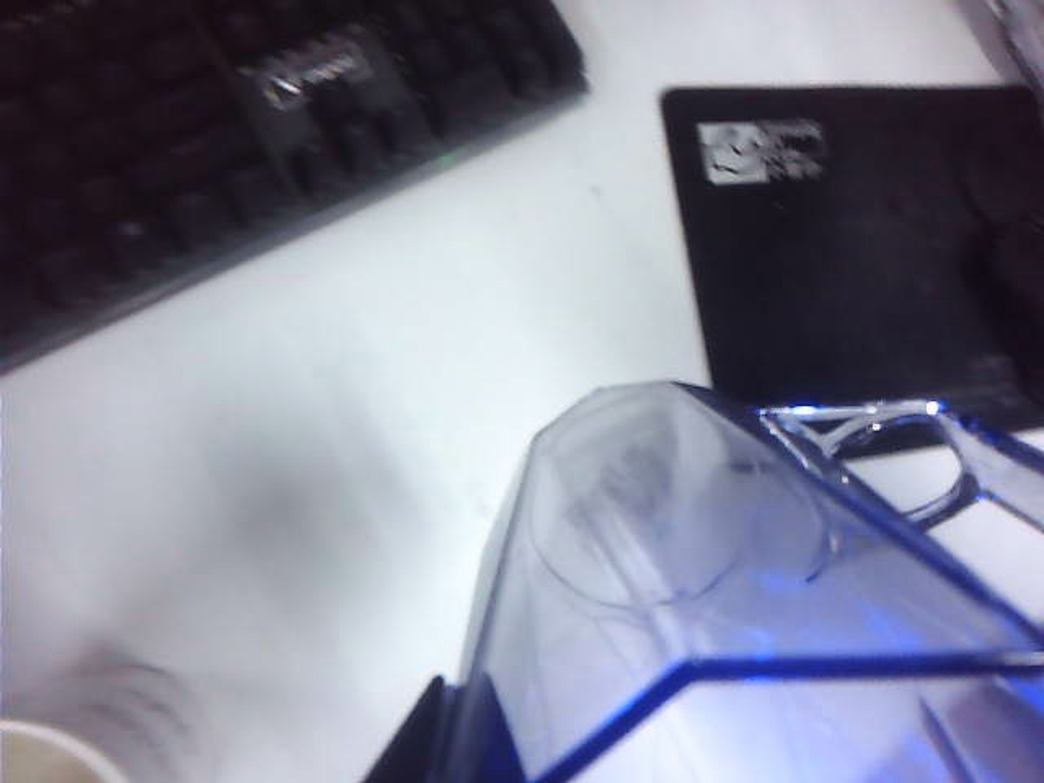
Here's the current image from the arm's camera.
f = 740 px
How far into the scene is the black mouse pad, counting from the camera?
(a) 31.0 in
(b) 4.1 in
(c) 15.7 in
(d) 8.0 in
c
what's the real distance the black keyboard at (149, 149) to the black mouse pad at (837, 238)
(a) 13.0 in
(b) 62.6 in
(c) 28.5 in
a
